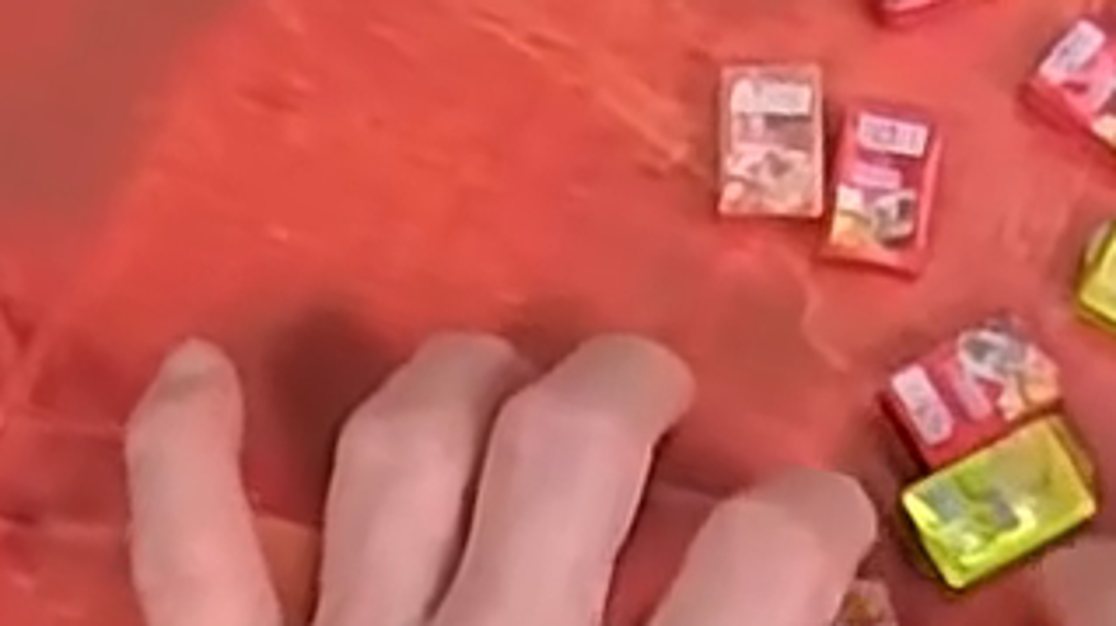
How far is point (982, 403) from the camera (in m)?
0.333
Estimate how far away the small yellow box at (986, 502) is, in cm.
33.2
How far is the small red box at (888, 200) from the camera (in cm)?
34.8
